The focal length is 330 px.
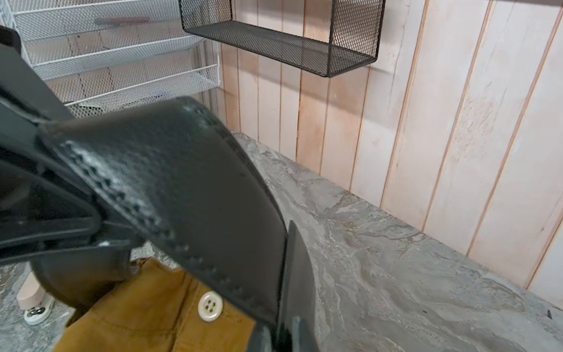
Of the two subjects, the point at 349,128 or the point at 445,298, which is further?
the point at 349,128

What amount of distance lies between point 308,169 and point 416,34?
0.33 meters

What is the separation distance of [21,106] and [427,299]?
1.543 feet

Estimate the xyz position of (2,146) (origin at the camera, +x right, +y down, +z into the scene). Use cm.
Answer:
(-8.3, -0.9, 9.9)

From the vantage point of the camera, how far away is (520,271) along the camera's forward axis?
0.46m

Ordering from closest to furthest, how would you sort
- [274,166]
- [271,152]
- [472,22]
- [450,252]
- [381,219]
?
1. [472,22]
2. [450,252]
3. [381,219]
4. [274,166]
5. [271,152]

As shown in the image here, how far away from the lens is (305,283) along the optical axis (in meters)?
0.11

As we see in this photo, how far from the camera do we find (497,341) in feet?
1.31

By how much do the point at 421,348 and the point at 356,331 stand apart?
0.247 ft

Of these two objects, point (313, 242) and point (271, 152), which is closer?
point (313, 242)

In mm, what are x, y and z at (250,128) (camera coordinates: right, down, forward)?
(-75, -111, 804)

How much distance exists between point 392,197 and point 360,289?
18.2 cm

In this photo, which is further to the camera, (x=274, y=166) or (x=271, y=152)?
(x=271, y=152)

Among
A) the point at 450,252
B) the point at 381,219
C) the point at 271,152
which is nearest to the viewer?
the point at 450,252

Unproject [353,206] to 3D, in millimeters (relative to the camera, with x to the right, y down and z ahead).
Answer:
(127, 49, 593)

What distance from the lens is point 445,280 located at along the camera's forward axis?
0.47 m

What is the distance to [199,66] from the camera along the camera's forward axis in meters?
0.74

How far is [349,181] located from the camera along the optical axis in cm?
63.4

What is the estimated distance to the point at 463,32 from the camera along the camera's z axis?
0.40 meters

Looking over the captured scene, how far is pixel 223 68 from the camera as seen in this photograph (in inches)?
31.59

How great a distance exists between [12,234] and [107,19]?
1.967 feet

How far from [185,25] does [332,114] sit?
12.11 inches

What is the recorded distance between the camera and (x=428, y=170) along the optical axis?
1.666 ft
